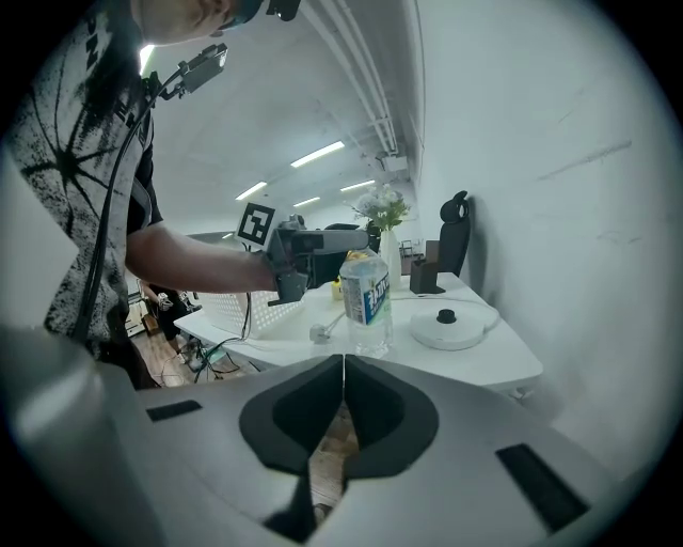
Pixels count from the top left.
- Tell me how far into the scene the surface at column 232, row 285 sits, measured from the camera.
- The camera is 21.9 centimetres from the surface at column 232, row 285.
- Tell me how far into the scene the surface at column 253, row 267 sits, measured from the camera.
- The camera is 22.3 centimetres from the surface at column 253, row 267.
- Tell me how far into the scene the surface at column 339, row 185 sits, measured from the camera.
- The camera is 528.8 centimetres from the surface at column 339, row 185.
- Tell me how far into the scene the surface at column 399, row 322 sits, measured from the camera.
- The camera is 35.1 centimetres from the surface at column 399, row 322.
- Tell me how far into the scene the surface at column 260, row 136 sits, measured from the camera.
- The camera is 250.1 centimetres from the surface at column 260, row 136.
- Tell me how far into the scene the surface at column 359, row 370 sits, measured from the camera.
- The camera is 8.8 centimetres from the surface at column 359, row 370.
